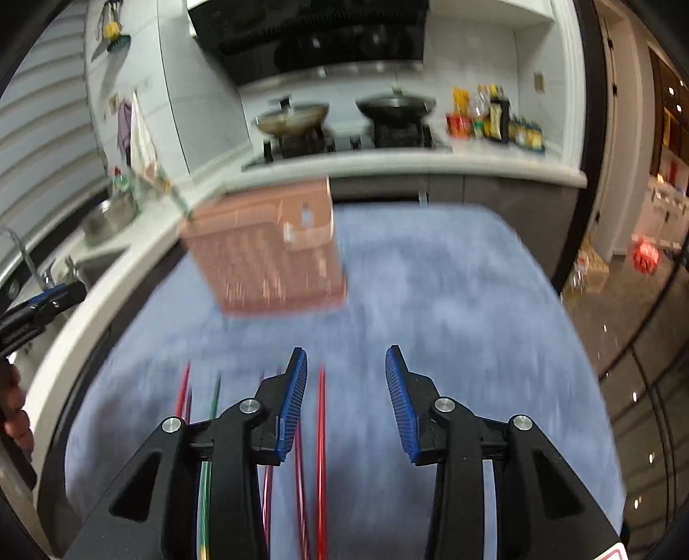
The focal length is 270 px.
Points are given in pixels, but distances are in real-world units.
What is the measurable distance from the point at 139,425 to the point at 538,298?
533 millimetres

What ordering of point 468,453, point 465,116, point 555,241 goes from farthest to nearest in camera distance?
point 465,116 > point 555,241 > point 468,453

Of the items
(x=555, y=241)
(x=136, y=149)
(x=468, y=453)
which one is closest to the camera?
(x=468, y=453)

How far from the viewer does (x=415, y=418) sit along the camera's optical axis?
7.3 centimetres

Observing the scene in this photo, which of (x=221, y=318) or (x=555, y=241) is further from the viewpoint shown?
(x=555, y=241)

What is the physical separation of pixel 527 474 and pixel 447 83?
144.3cm

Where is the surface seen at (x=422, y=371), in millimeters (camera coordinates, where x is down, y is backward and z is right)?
(80, -247, 75)

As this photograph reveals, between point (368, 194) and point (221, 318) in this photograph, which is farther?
point (368, 194)

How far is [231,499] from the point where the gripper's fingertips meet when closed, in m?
0.092

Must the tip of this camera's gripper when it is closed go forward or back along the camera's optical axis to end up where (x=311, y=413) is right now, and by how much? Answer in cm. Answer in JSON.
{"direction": "forward", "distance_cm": 10.2}

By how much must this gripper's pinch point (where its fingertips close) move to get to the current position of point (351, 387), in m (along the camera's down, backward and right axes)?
(0.058, -0.118, 0.004)

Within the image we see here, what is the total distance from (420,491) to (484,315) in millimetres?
207

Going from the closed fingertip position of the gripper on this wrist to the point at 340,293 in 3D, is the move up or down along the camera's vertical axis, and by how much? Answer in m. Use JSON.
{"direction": "up", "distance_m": 0.032}

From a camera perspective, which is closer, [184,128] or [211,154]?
[184,128]

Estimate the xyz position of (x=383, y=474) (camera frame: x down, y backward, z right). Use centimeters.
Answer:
(15.1, -17.9, 3.0)

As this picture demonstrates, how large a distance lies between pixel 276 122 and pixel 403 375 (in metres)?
1.015

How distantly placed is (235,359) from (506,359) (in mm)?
301

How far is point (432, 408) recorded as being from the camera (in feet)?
0.242

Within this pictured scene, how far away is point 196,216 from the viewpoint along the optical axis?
0.308 m

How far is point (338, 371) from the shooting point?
263 millimetres

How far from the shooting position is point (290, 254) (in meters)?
0.286

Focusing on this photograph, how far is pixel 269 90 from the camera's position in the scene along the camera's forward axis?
3.358 ft

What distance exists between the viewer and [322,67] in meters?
0.898

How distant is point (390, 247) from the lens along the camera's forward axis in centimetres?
41.9

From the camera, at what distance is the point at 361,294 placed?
1.136ft

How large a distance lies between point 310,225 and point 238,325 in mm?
162

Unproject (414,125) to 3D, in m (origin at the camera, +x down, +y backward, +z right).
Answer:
(-0.637, -0.870, 0.265)
